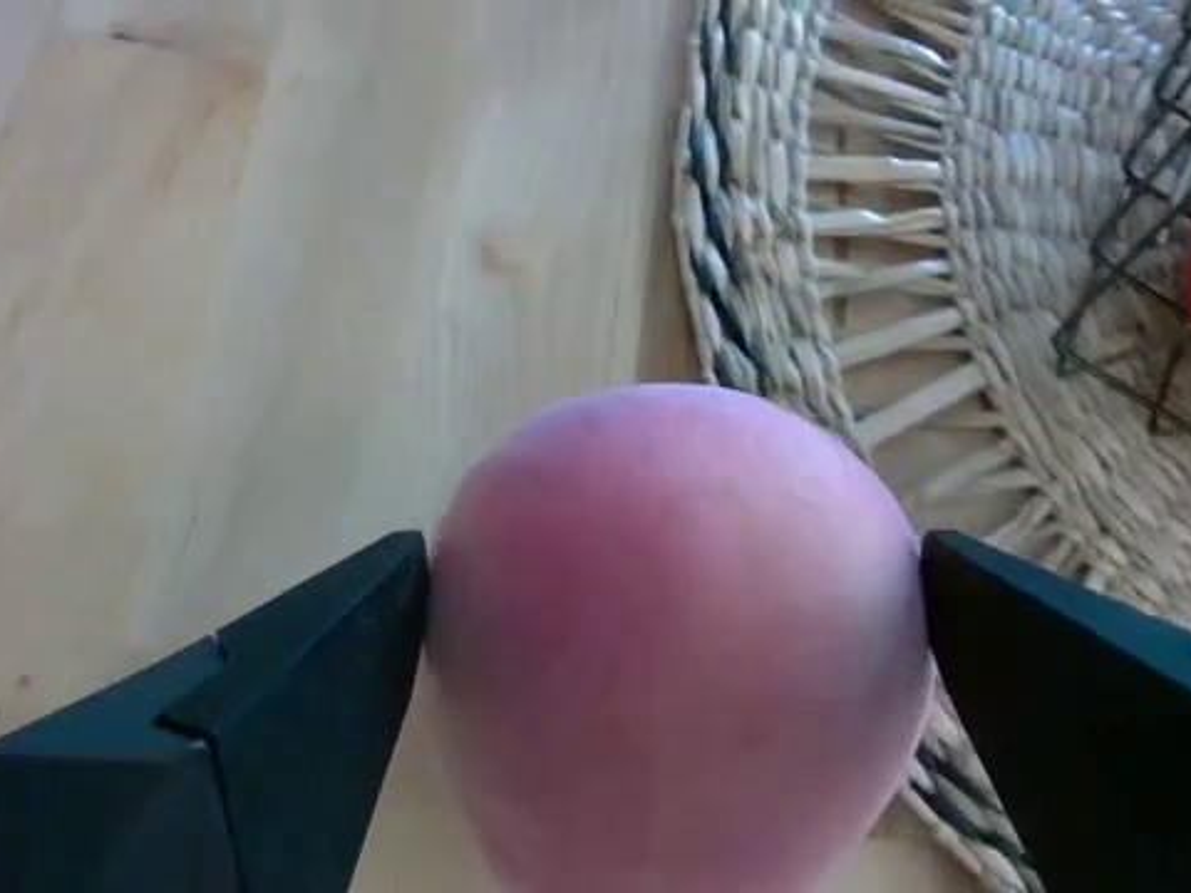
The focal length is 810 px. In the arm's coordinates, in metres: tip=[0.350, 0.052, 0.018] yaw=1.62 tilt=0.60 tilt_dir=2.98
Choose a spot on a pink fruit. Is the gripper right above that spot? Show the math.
Pink fruit: at (671, 618)
Going straight down, the gripper lands at: (697, 585)
Gap right in the picture ≈ -0.007 m
Gap up in the picture ≈ -0.005 m
Picture right, in the arm's axes = (cos(yaw), sin(yaw)) = (cos(1.62), sin(1.62)) = (-0.049, 0.999)
Picture up, in the arm's axes = (-sin(yaw), cos(yaw)) = (-0.999, -0.049)
Move = gap right · picture right + gap up · picture up = -0.007 · (-0.049, 0.999) + (-0.005) · (-0.999, -0.049) = (0.005, -0.007) m
Target = tip + move = (0.350, 0.052) + (0.005, -0.007) = (0.355, 0.045) m
Length of the move = √(0.005² + (-0.007)²) = 0.009 m
Lined up (within 0.02 m)? 0.009 < 0.02, so yes
